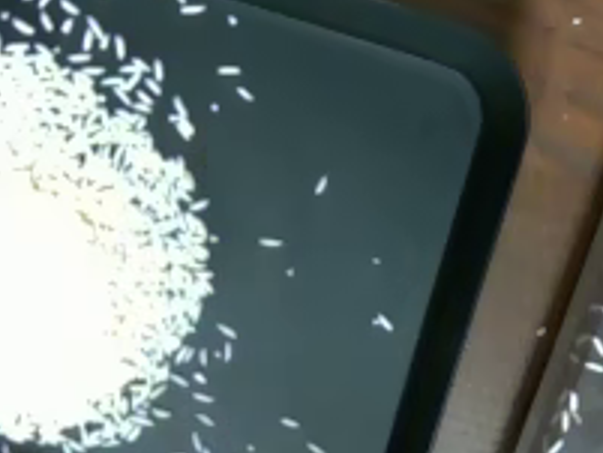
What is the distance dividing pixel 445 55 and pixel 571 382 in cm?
11.1

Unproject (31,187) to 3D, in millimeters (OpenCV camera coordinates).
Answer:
(-78, -11, 317)

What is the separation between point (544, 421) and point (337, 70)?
12.9 cm

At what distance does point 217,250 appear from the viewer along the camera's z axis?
0.31 metres

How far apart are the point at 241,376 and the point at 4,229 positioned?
0.08 meters

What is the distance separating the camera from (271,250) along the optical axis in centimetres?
31.1

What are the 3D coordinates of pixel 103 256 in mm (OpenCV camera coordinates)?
(-58, 10, 317)

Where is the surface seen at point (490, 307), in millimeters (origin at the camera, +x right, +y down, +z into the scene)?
(61, 26, 308)

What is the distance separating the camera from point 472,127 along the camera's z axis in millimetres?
300

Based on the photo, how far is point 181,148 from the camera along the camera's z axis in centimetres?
31.1

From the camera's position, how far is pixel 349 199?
30.7 cm

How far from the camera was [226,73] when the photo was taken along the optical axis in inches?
12.07

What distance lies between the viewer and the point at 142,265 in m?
0.32

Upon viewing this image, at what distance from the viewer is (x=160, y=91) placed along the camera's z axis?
309 millimetres

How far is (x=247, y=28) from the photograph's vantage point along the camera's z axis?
0.30m

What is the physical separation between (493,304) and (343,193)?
59mm
